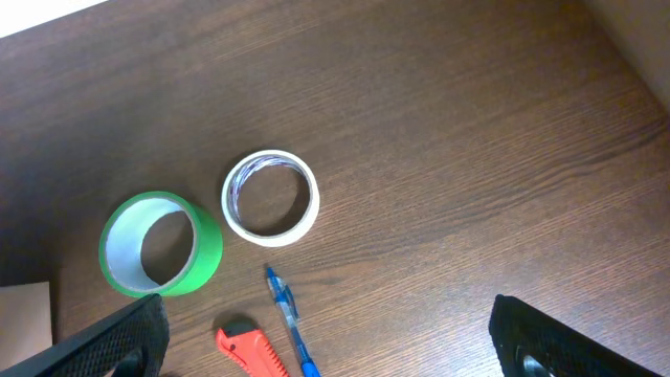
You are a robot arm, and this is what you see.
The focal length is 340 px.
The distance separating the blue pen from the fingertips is 22.6 cm.
